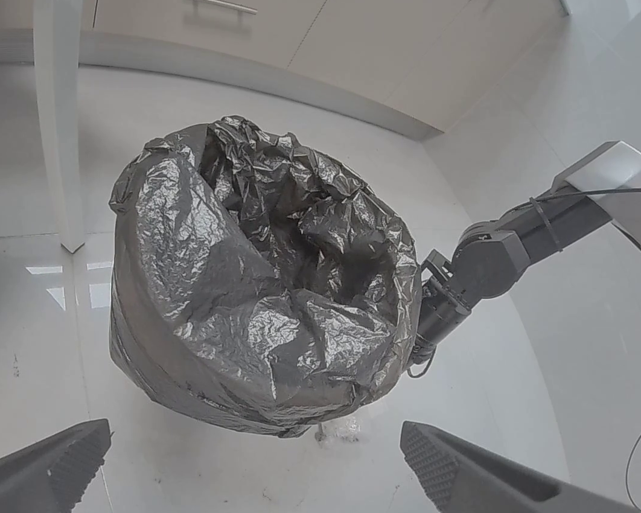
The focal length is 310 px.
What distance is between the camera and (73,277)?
321 mm

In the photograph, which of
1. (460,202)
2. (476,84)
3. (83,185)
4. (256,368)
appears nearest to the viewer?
(256,368)

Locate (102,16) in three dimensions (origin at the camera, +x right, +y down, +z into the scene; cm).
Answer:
(-37.7, -46.7, 40.8)

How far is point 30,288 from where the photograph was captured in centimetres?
27.9

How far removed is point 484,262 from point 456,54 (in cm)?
92.7

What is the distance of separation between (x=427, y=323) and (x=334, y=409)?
0.163m

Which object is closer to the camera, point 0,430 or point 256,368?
point 256,368

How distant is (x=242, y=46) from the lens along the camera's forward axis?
0.618 meters

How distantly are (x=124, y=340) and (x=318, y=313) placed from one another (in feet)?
0.383

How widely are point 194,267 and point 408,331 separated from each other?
14.6cm

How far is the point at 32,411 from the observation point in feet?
0.723

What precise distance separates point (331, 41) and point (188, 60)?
0.349 meters

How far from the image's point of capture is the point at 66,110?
0.186 m

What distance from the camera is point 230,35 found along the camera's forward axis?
1.901 ft

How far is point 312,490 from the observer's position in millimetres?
369

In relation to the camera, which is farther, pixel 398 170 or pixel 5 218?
pixel 398 170

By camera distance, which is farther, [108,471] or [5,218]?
[5,218]

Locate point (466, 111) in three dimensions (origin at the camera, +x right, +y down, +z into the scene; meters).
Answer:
(0.591, -0.565, 1.161)

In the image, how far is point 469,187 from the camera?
1.203m

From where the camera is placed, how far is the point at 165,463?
283 millimetres

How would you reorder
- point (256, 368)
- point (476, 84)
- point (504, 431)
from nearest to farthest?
point (256, 368) < point (504, 431) < point (476, 84)

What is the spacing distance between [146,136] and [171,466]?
553mm

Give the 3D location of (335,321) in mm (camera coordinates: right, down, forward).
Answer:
(9, 36, 175)
